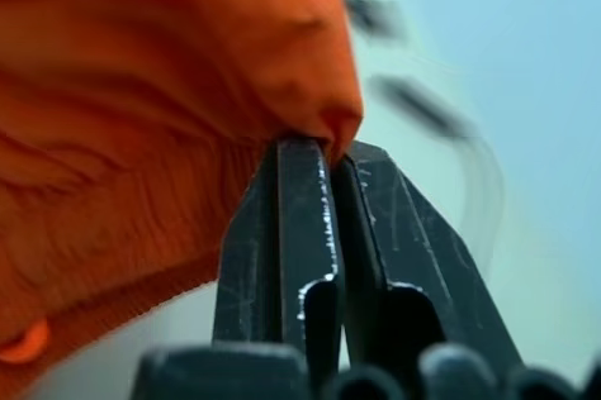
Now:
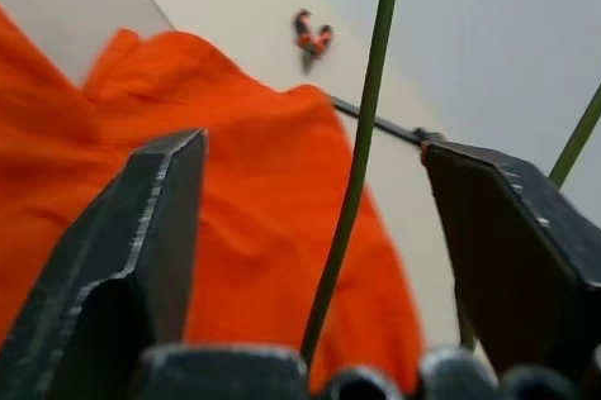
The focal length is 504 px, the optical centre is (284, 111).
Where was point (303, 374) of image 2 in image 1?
on the gripper
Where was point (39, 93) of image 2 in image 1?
out of view
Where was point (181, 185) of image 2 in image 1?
on the gripper
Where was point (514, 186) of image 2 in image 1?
on the gripper
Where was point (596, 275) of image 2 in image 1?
on the gripper
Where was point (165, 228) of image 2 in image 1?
on the gripper
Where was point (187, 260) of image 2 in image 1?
on the gripper
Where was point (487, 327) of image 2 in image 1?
on the gripper
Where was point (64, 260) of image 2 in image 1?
on the gripper
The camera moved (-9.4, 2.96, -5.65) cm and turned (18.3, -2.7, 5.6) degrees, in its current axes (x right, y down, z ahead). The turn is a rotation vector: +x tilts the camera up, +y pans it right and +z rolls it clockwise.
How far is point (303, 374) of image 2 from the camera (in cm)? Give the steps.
In image 1: it moves with the camera, so can't triangulate
Depth: about 5.2 cm
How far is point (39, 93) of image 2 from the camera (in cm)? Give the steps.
In image 1: out of view, so can't triangulate
Depth: about 28.4 cm
